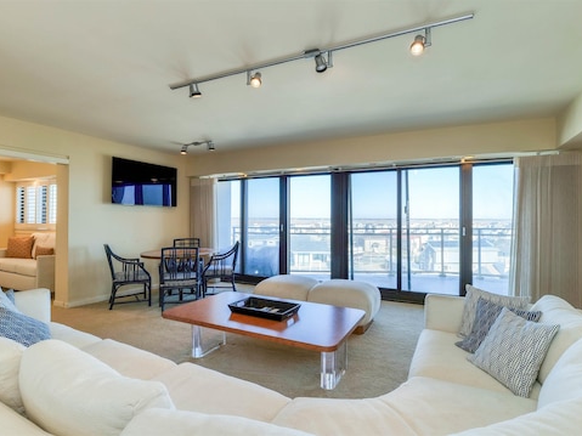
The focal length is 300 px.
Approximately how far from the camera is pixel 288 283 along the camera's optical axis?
3662 millimetres

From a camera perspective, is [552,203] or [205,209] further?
[205,209]

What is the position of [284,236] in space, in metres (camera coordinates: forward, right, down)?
(5.47, -0.10, 0.33)

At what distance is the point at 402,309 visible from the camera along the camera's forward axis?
4.12 metres

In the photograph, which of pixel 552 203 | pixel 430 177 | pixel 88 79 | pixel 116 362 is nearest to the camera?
pixel 116 362

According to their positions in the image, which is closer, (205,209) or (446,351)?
(446,351)

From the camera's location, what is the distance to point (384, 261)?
4.73 m

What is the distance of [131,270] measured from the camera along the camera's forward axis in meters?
4.75

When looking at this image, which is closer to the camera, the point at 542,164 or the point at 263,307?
the point at 263,307

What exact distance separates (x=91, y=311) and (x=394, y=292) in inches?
168

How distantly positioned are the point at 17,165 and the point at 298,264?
611cm

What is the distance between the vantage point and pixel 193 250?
14.7 feet

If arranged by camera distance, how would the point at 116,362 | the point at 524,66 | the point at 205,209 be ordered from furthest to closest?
the point at 205,209, the point at 524,66, the point at 116,362

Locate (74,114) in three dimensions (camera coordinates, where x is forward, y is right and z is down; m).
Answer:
(3.67, -2.51, -1.20)

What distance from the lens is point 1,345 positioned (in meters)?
1.11

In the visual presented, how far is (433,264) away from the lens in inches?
176

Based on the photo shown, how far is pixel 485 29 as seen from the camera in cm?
187

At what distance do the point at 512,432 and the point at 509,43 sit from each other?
236 cm

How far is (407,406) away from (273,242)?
449 centimetres

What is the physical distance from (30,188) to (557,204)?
9.04 meters

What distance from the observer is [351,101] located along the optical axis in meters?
3.12

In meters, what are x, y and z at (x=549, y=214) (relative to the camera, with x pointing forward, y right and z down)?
(3.40, 3.04, -0.04)

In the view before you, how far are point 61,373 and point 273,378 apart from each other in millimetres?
1684
